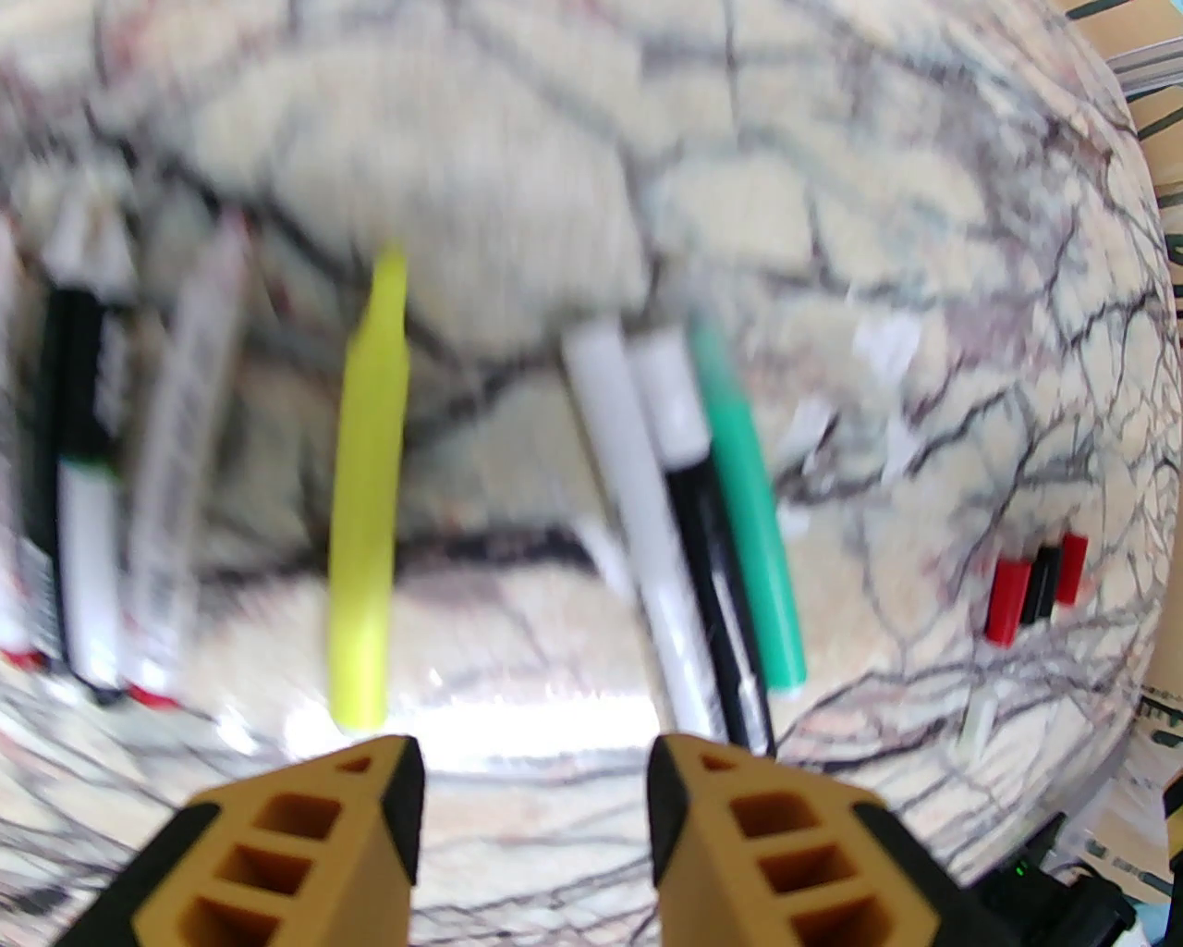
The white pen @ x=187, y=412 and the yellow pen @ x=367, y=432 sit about 1.7in from each other.
